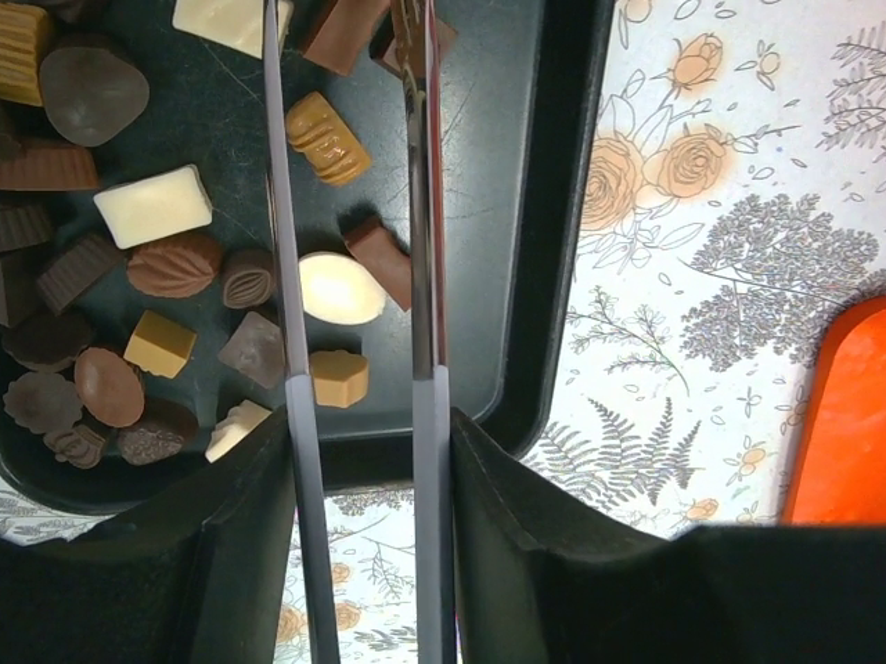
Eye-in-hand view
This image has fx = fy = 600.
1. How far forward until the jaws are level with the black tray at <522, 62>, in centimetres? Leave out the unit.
13.2
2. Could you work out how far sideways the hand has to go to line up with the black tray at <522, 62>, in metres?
right: 0.053
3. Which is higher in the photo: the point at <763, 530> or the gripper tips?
the gripper tips
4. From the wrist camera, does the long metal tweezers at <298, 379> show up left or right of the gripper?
left
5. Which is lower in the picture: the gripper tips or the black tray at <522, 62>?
the gripper tips
